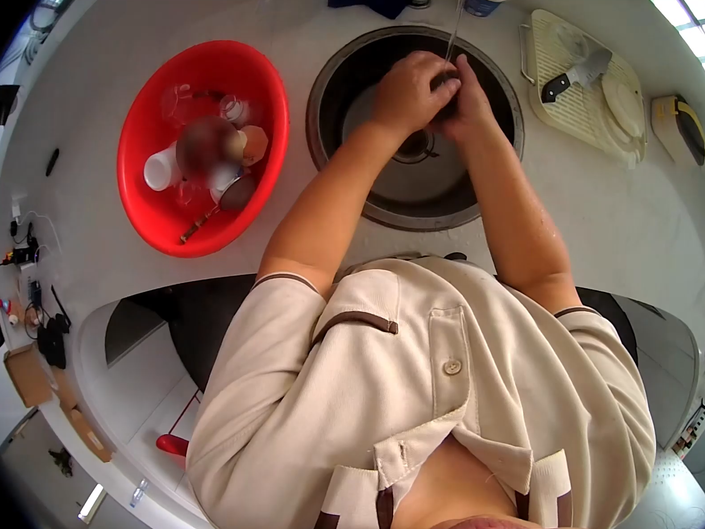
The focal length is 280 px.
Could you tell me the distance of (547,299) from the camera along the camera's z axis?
23.0 centimetres

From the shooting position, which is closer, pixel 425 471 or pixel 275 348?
pixel 425 471

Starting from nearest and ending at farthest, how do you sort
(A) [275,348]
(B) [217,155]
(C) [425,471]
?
(C) [425,471], (A) [275,348], (B) [217,155]

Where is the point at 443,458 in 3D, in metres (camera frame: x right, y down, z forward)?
(0.055, 0.123, 0.135)

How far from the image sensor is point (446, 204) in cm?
52.4

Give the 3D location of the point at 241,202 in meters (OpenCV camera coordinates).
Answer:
(-0.162, -0.088, 0.368)

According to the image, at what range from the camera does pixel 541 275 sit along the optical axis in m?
0.262

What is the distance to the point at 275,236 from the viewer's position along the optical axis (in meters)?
0.297

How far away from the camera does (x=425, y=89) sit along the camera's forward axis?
258 mm

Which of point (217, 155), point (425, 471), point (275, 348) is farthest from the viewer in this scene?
point (217, 155)

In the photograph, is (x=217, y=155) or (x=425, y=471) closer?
(x=425, y=471)

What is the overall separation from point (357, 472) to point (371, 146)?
29.0cm

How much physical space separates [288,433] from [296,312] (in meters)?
0.107

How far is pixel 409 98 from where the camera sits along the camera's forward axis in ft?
0.848

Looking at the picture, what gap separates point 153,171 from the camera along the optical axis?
13.06 inches

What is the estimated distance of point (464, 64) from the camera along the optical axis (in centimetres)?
26.7

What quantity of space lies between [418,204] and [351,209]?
0.267 meters

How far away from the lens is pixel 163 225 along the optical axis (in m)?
0.340

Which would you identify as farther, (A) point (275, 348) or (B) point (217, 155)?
(B) point (217, 155)

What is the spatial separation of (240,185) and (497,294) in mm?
353

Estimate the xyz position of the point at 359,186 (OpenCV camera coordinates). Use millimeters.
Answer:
(7, -86, 296)

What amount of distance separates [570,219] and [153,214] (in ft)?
2.355

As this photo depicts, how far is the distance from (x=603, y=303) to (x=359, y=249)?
242.6 cm
